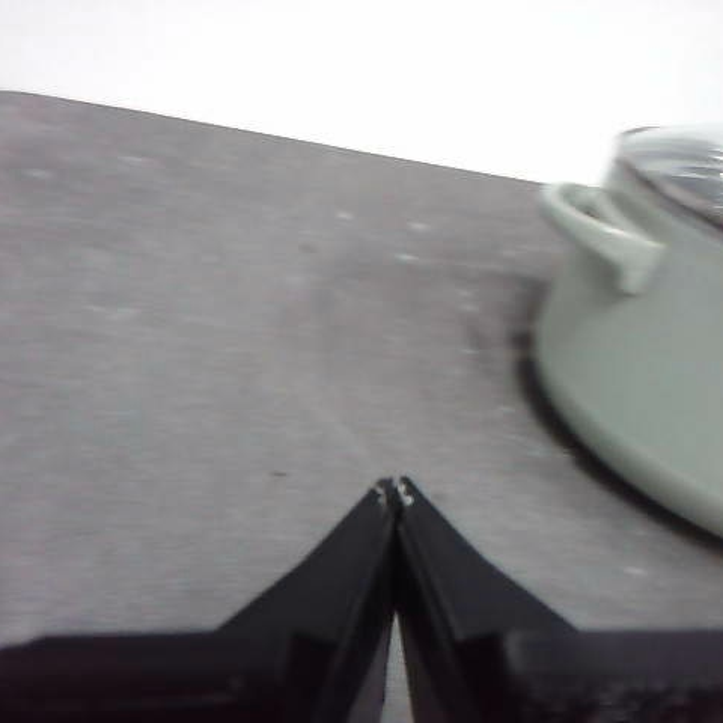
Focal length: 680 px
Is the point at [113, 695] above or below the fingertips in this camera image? Below
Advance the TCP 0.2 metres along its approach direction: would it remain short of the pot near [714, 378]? No
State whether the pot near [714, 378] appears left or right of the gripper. Right
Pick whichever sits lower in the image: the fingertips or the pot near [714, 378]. The fingertips
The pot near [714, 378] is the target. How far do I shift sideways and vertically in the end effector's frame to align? 0.132 metres to the right, 0.033 metres down
